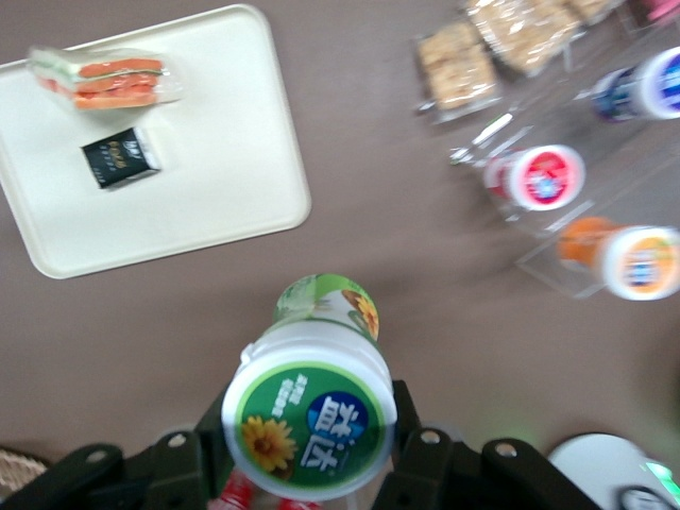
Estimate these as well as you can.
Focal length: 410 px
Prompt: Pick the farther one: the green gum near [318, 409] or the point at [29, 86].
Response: the point at [29, 86]

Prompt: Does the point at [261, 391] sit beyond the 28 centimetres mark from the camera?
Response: no

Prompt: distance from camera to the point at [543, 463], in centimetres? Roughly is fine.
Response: 9 centimetres

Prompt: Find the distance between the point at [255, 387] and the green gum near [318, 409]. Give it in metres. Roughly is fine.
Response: 0.02 metres

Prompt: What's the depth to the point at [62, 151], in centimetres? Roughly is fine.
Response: 52 centimetres

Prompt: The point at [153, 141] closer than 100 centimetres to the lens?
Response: yes

